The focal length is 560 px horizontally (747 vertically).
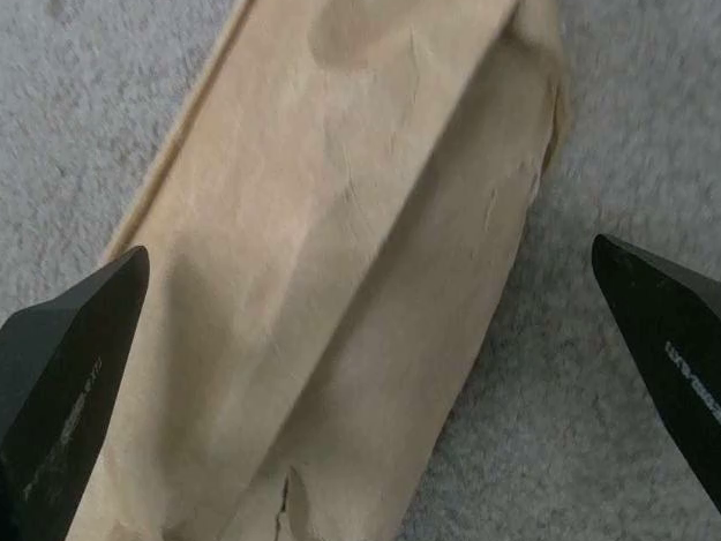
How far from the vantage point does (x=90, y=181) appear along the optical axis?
20.5cm

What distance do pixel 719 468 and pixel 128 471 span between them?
0.395ft

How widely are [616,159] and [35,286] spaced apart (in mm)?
201

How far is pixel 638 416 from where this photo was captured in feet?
0.434

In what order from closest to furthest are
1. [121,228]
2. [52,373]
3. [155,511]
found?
[52,373] < [155,511] < [121,228]

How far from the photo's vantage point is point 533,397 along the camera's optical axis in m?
0.141

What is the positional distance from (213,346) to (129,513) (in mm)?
37

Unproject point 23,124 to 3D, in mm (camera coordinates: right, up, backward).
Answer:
(-135, 44, -216)

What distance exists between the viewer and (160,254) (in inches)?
5.66

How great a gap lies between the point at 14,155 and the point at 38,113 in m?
0.017

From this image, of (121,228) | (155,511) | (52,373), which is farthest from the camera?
(121,228)

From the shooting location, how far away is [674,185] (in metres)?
0.132

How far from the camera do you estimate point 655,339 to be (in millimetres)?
110

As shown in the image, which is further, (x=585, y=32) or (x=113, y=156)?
(x=113, y=156)

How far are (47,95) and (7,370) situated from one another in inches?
6.19

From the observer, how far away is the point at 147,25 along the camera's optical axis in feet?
0.663

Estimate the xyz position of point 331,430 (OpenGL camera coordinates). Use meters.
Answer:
(-0.007, -0.027, -0.127)

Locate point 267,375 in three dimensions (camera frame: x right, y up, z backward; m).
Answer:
(-0.019, -0.016, -0.115)

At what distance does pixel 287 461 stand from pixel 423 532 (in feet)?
0.131

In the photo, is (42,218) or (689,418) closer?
(689,418)

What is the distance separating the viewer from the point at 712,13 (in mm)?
131

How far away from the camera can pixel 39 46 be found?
216 mm

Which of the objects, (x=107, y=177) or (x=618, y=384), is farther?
(x=107, y=177)
